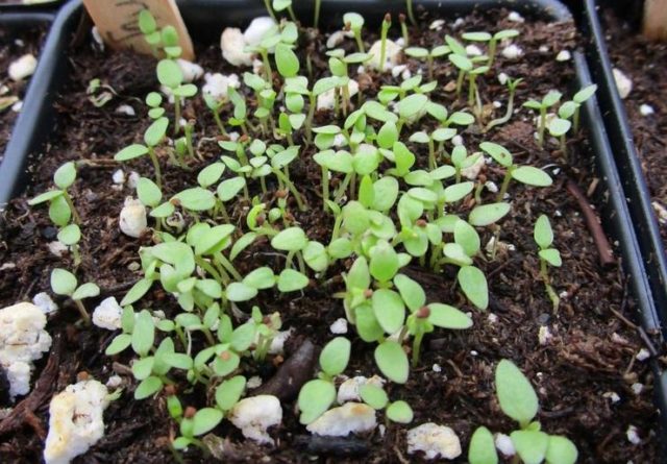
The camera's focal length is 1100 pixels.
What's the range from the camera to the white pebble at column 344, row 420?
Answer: 5.6 inches
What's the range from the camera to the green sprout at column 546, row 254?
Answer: 6.0 inches
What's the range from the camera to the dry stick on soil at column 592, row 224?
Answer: 6.4 inches
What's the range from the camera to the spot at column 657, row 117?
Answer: 7.2 inches
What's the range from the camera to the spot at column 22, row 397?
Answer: 6.0 inches
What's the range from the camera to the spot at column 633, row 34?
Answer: 7.8 inches
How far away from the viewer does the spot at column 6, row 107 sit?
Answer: 7.5 inches
